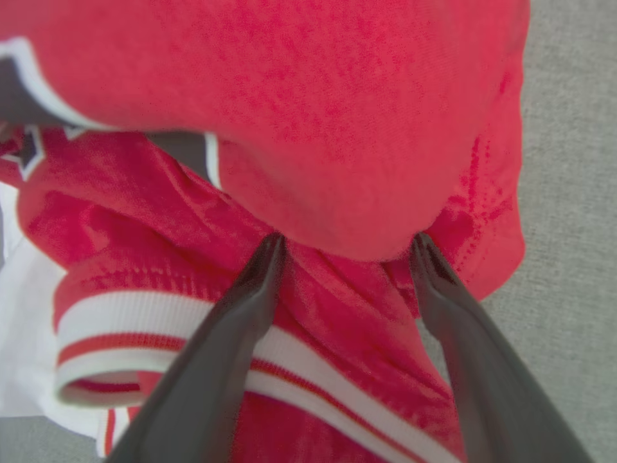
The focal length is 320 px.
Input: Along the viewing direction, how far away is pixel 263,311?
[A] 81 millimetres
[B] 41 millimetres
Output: A
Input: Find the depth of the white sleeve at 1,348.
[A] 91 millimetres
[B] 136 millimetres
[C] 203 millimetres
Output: B
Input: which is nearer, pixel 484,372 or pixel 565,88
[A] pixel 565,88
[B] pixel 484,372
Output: B
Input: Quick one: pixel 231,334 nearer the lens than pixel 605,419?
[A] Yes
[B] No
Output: A
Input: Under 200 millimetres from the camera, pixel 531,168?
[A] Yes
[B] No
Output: A
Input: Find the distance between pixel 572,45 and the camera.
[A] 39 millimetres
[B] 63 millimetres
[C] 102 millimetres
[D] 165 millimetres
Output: C
